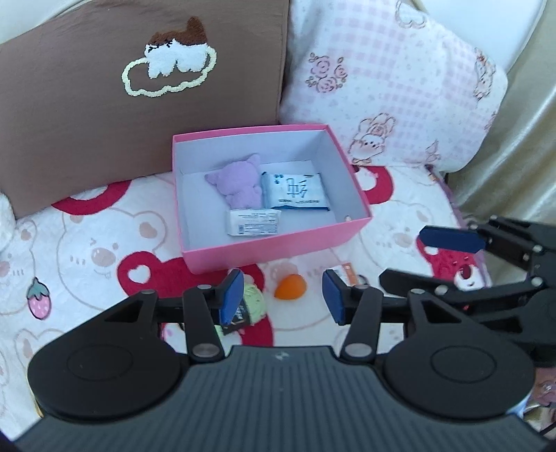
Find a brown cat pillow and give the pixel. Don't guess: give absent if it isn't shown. (x=104, y=104)
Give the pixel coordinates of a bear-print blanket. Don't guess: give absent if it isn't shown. (x=87, y=254)
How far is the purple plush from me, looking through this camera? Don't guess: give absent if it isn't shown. 45.0 centimeters
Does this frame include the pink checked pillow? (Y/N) Y
